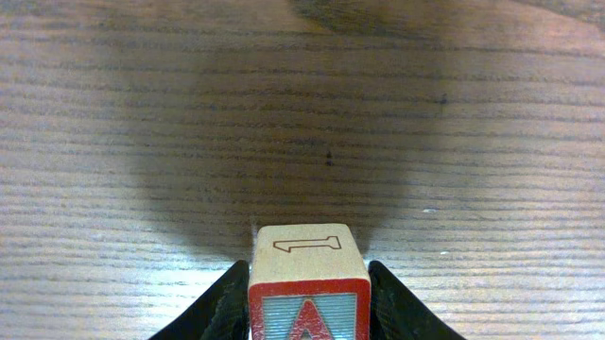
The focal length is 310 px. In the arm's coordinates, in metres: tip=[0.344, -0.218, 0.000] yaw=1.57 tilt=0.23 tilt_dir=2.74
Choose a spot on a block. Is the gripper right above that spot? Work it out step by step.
Block: pixel (309, 279)
Going straight down, the gripper lands at: (302, 278)
Offset right in the picture ≈ 0.000 m
Offset up in the picture ≈ 0.014 m
Picture right, in the arm's axes = (cos(yaw), sin(yaw)) = (cos(1.57), sin(1.57)) = (0.001, 1.000)
Picture up, in the arm's axes = (-sin(yaw), cos(yaw)) = (-1.000, 0.001)
Move = offset right × picture right + offset up × picture up = 0.000 × (0.001, 1.000) + 0.014 × (-1.000, 0.001) = (-0.014, 0.000) m
Goal = tip + move = (0.344, -0.218) + (-0.014, 0.000) = (0.330, -0.218) m
Length of the move = √((-0.014)² + 0.000²) = 0.014 m
Lined up (within 0.02 m)? 0.014 < 0.02, so yes
